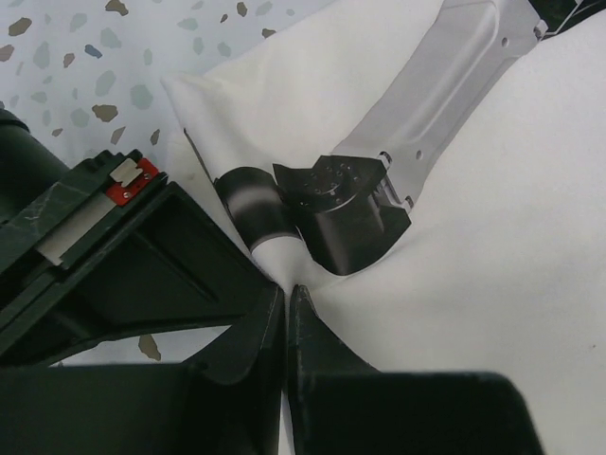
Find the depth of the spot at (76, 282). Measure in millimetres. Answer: The z-distance from the camera to the spot at (76, 282) is 125 mm.
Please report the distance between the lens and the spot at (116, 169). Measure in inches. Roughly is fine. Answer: The distance between the lens and the spot at (116, 169) is 5 in.
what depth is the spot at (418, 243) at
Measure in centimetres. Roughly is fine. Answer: Measured from the camera, the spot at (418, 243) is 18 cm away.
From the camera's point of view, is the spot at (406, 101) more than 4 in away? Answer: yes
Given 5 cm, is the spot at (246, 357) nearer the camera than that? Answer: no
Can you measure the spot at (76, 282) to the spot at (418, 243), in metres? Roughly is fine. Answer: Straight-line distance, the spot at (76, 282) to the spot at (418, 243): 0.14 m.
